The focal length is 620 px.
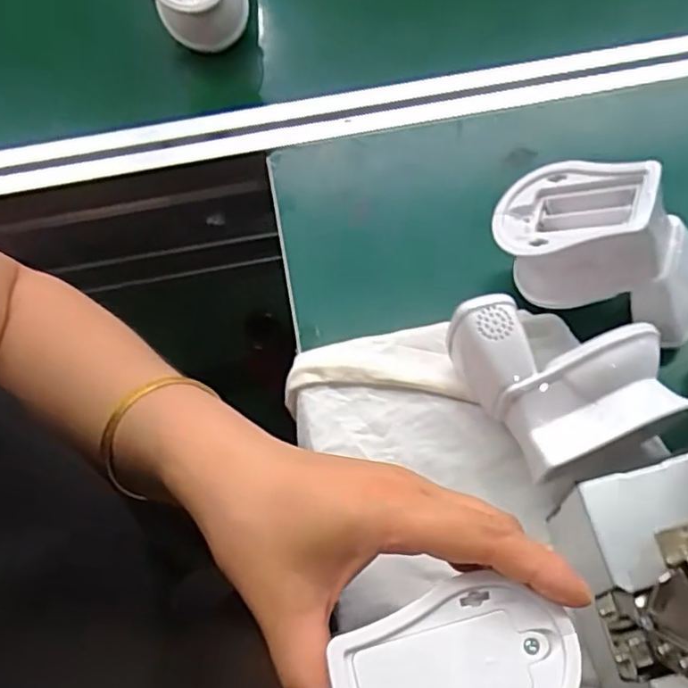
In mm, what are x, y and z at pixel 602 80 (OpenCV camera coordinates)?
(189, -185, 466)

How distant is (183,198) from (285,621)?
0.36 m

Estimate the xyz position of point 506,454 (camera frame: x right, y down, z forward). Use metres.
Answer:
(0.094, 0.064, 0.345)

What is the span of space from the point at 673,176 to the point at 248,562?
53.4 centimetres

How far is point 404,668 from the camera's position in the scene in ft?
0.68

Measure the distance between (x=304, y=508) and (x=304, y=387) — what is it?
161 millimetres

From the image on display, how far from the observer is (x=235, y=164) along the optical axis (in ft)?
1.55

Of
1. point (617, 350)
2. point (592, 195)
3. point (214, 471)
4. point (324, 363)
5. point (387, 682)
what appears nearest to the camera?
point (387, 682)

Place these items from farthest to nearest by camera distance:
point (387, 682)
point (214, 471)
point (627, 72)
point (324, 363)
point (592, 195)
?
1. point (627, 72)
2. point (324, 363)
3. point (592, 195)
4. point (214, 471)
5. point (387, 682)

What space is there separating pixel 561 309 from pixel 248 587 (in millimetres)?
248

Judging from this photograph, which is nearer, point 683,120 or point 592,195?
point 592,195

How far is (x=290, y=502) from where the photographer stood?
22.7 cm

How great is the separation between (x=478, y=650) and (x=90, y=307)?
10.87 inches

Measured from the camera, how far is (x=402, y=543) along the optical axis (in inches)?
8.51

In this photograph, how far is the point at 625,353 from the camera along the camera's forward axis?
0.30 meters

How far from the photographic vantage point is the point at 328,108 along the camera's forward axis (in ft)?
1.61

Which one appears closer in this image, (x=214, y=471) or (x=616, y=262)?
(x=214, y=471)

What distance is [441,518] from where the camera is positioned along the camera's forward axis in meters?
0.22

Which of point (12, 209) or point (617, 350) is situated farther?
point (12, 209)

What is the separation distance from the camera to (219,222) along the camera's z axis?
522 mm

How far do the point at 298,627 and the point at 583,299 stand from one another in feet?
0.81

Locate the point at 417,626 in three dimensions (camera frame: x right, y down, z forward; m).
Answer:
(0.027, 0.104, 0.213)

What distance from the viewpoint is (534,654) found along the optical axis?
0.21 metres
